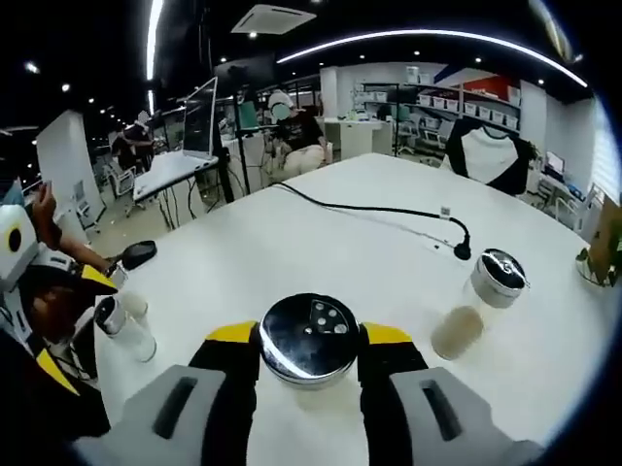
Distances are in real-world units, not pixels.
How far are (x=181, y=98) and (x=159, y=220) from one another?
3468mm

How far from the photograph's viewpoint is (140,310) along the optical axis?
0.761 feet

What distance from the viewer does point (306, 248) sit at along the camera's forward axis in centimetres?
35.5

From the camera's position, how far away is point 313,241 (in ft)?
1.215

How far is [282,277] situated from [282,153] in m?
1.864

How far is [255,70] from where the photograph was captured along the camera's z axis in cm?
134.0

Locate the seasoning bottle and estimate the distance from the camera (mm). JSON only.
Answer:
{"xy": [310, 340], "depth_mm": 96}

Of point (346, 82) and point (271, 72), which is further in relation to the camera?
point (346, 82)

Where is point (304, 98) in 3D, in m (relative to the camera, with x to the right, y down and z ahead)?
(-0.120, -3.922, 5.070)

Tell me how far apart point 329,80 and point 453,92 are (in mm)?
3368

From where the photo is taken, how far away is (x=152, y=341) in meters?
0.190

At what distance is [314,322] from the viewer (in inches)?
4.05

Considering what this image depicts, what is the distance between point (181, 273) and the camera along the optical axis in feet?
1.023

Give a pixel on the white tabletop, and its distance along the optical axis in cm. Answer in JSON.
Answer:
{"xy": [292, 252], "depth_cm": 34.7}

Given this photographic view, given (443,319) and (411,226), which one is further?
(411,226)

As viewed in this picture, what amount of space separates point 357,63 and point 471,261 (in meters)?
6.187

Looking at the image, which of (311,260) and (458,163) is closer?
(311,260)

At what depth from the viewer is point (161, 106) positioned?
10.403 ft

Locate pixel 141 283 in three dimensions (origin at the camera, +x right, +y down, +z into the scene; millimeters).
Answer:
(-320, 99, 285)
